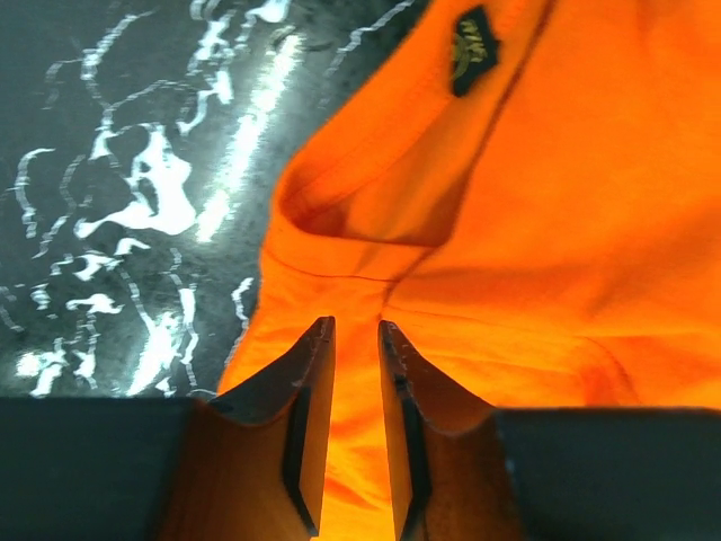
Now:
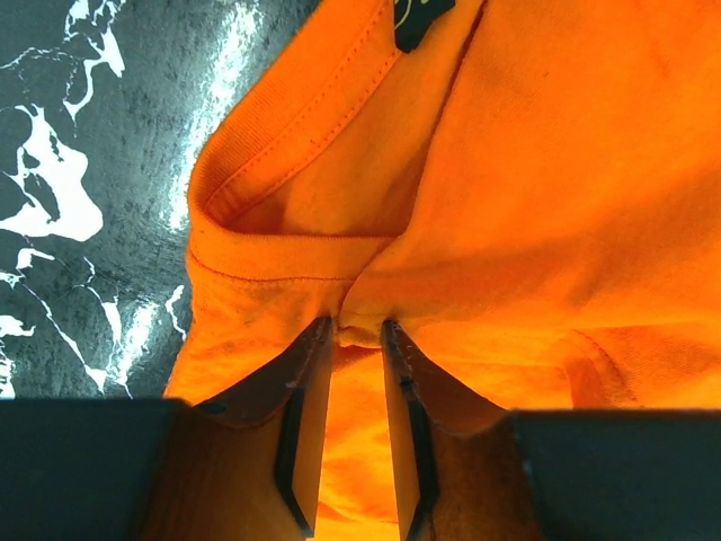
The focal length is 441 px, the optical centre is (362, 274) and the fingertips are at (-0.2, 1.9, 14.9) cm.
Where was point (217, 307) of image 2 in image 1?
[283, 296]
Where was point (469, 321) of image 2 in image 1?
[496, 324]
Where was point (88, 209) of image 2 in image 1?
[184, 208]
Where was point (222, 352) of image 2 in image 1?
[281, 336]
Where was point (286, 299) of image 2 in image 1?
[341, 294]
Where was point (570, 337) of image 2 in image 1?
[585, 345]
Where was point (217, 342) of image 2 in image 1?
[279, 327]
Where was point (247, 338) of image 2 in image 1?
[303, 326]
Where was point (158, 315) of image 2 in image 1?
[226, 302]
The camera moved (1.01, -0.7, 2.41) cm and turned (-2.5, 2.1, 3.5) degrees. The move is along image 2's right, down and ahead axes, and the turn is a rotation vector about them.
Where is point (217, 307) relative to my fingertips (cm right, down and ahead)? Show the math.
In image 1: (283, 296)
Lens distortion: small
Without the rotation = (283, 296) rotated by (2.5, -2.1, -3.5) degrees = (267, 282)
Disparity in x = 267 - 217 = 50 px
Pixels from centre = 267 - 362 = -95 px
Depth = (focal length · move right - pixels from centre · move ahead) / disparity = (441 · 1.01 - (-95) · 2.41) / 50 = (445.41 - (-228.95)) / 50 = 674.36 / 50 = 13.5 cm
Right of the camera = (x - centre x) · depth / focal length = (217 - 362) · 13.5 / 441 = -4.4 cm
Down from the camera = (y - centre y) · depth / focal length = (307 - 274) · 13.5 / 441 = 1.0 cm
Offset = (right, down, depth) - fingertips = (-4.4, 1.0, 13.5) - (-0.2, 1.9, 14.9) = (-4.2, -0.9, -1.4) cm
Between the fingers? maybe
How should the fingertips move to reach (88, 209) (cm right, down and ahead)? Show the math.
In image 1: (184, 208)
Lens distortion: small
Without the rotation = (184, 208) rotated by (2.5, -2.1, -3.5) degrees = (159, 199)
Disparity in x = 159 - 88 = 71 px
Pixels from centre = 159 - 362 = -203 px
Depth = (focal length · move right - pixels from centre · move ahead) / disparity = (441 · 1.01 - (-203) · 2.41) / 71 = (445.41 - (-489.23)) / 71 = 934.64 / 71 = 13.2 cm
Right of the camera = (x - centre x) · depth / focal length = (88 - 362) · 13.2 / 441 = -8.2 cm
Down from the camera = (y - centre y) · depth / focal length = (209 - 274) · 13.2 / 441 = -1.9 cm
Offset = (right, down, depth) - fingertips = (-8.2, -1.9, 13.2) - (-0.2, 1.9, 14.9) = (-8.0, -3.8, -1.7) cm
Between the fingers? no
